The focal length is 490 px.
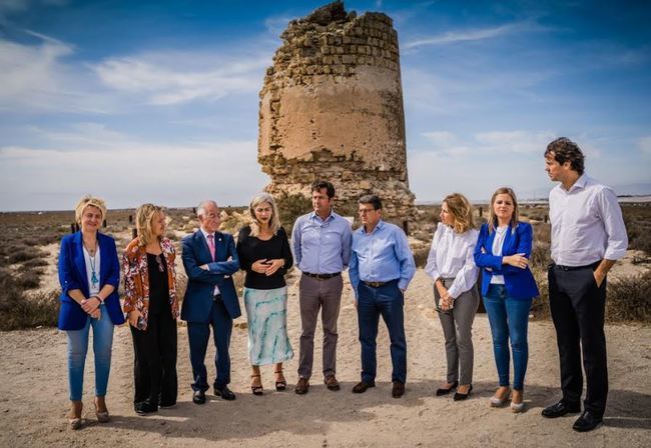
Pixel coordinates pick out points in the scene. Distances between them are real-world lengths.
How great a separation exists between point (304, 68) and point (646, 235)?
39.3ft

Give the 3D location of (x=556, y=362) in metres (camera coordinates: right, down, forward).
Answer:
(2.41, 1.45, 5.16)

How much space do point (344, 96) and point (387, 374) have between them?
7.42 metres

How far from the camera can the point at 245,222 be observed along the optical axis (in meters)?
13.3

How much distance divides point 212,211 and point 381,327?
3.35 meters

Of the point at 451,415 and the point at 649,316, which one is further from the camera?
the point at 649,316

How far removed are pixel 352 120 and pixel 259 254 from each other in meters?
7.19

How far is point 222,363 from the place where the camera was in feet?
14.7

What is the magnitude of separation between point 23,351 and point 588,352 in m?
6.09

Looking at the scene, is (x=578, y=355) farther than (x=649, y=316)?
No

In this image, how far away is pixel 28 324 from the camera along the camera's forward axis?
7035 millimetres

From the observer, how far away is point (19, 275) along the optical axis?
468 inches

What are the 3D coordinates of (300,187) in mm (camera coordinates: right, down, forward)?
(-576, -858, 11570)

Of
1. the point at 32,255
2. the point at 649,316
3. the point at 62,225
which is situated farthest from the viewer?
the point at 62,225

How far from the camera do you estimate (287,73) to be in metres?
11.4

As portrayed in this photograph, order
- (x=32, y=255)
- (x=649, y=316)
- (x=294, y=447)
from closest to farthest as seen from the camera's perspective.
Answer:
(x=294, y=447)
(x=649, y=316)
(x=32, y=255)

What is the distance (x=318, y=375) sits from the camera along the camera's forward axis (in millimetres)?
5117

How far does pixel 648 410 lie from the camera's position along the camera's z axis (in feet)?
12.8

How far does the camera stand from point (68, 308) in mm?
3791

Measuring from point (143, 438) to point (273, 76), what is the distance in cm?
967

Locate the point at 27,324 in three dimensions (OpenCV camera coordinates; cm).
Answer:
(-425, 144, 703)

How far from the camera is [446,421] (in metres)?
3.92

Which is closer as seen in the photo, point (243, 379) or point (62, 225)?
point (243, 379)
